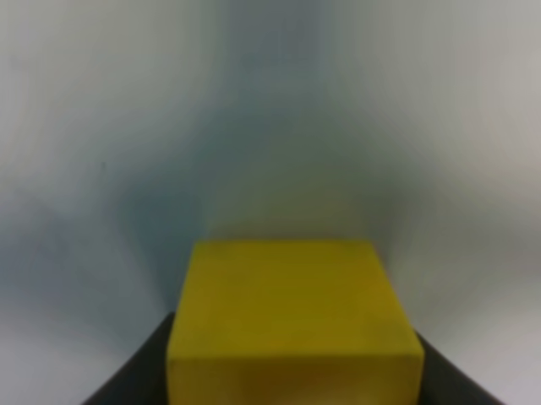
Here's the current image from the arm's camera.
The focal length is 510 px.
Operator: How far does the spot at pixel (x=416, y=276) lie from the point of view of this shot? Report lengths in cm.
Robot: 12.4
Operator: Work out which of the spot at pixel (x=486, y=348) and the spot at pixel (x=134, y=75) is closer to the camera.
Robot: spot at pixel (x=134, y=75)
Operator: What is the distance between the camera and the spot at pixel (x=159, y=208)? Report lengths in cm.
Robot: 11.6
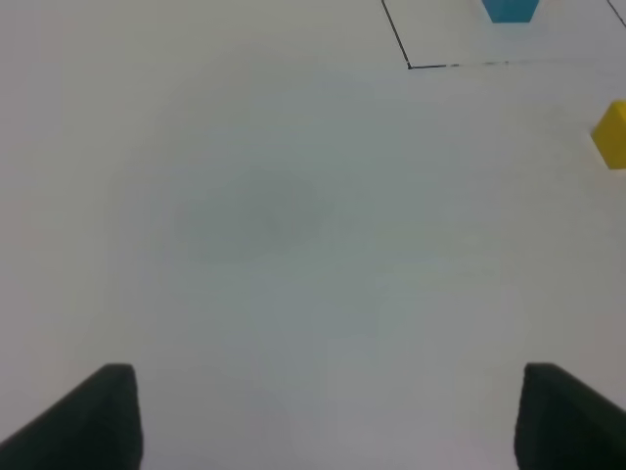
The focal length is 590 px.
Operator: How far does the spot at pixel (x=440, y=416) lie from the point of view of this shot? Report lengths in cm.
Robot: 35.4
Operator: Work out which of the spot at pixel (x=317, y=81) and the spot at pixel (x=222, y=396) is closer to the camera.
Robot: spot at pixel (x=222, y=396)
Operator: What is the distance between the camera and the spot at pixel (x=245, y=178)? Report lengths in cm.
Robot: 44.3
